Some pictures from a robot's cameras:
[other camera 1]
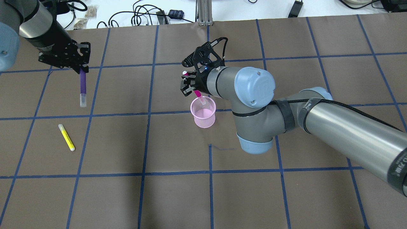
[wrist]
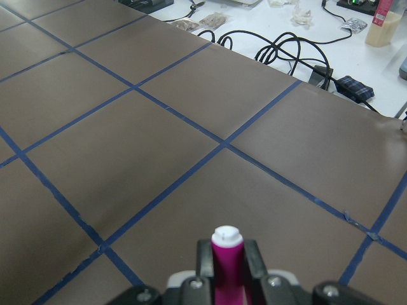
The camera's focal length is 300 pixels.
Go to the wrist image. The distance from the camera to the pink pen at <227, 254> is 14.2 centimeters.
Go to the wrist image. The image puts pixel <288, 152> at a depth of 47.8 centimeters.
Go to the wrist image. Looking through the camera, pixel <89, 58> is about 68.3 centimeters away.
